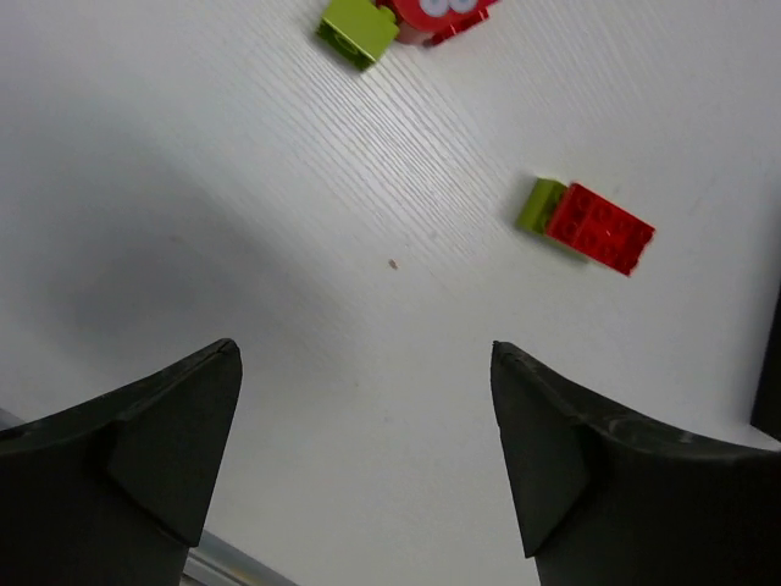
Query: With a horizontal ruler's zero at the left edge of the photo, which has the smaller reading, the green lego at (x=359, y=29) or the green brick at (x=546, y=195)?
Result: the green lego
Query: If a scanner moves across this frame left to right, which of the green brick at (x=546, y=195) or the green lego at (x=359, y=29) gets scanned earlier?
Result: the green lego
Query: A scanner reads this picture one horizontal line at a time, beginning with the bottom line. Which of the green lego at (x=359, y=29) or the green brick at (x=546, y=195) does it reach first?
Result: the green brick
